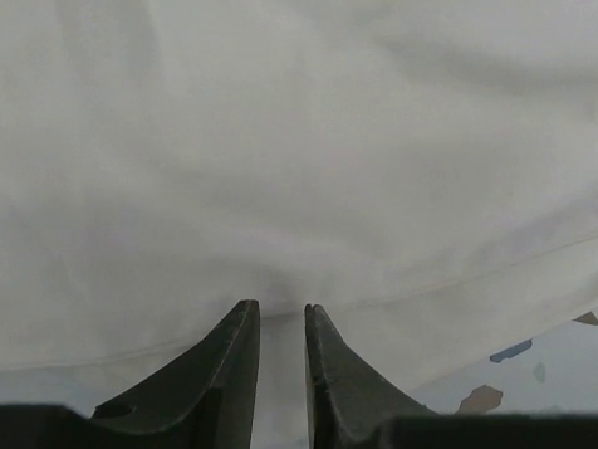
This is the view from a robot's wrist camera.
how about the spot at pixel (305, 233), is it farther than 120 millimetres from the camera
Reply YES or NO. YES.
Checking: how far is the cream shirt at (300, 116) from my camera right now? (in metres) 0.163 metres.
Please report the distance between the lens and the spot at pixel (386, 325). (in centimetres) 17.8 centimetres.
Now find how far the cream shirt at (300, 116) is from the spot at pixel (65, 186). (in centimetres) 7.9 centimetres.
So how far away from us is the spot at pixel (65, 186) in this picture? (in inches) 6.2 inches.
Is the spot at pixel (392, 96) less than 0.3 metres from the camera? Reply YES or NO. YES.
